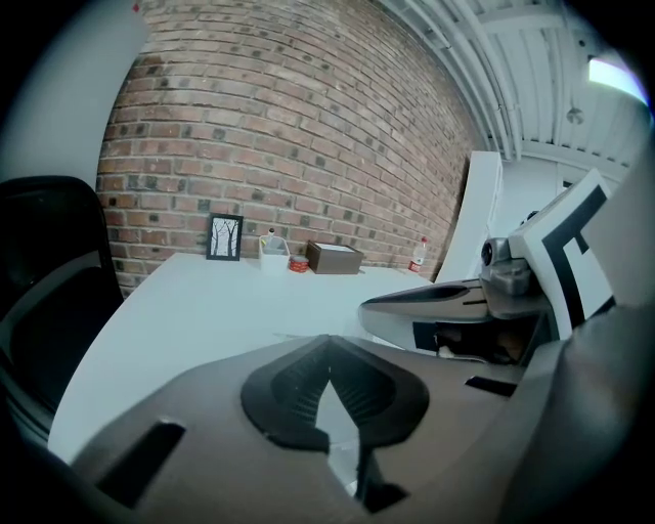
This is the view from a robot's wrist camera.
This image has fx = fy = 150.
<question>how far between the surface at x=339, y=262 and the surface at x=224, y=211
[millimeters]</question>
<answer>roughly 437 millimeters</answer>
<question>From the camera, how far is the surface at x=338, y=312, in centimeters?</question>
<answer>roughly 36.0 centimeters</answer>
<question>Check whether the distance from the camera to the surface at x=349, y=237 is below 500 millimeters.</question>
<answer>nope</answer>
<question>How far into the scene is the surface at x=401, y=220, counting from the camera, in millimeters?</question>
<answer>roughly 825 millimeters</answer>
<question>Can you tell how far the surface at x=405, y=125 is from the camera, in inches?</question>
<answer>roughly 23.9 inches</answer>
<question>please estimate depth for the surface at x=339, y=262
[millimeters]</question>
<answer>roughly 568 millimeters</answer>
